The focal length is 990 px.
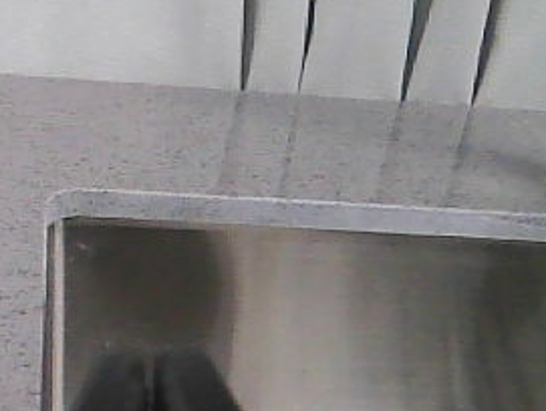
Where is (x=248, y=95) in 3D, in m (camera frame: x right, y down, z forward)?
(-0.016, -0.072, 0.645)

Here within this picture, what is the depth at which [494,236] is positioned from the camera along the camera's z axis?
525mm

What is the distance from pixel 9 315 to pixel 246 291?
16.6 centimetres

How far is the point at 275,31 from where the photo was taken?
645mm

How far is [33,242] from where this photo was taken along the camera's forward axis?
417 millimetres

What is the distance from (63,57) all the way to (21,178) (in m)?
0.17

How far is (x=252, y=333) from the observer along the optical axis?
1.679 feet

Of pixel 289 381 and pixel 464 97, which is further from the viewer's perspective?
pixel 464 97

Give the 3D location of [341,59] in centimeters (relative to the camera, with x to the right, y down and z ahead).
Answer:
(4.5, -9.7, 66.1)

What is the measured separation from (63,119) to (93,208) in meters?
0.10

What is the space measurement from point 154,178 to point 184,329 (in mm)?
79

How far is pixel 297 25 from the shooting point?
2.120 feet

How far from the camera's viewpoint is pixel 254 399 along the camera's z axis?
52.5cm

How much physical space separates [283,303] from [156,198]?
8.6cm

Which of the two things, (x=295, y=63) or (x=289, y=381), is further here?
(x=295, y=63)

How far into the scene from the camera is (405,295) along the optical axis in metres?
0.52

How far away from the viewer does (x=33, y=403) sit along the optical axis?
315 mm

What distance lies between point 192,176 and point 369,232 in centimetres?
9.5

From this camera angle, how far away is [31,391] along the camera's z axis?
0.32 meters

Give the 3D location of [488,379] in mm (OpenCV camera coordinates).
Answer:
(114, 93, 551)

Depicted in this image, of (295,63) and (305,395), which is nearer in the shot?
(305,395)
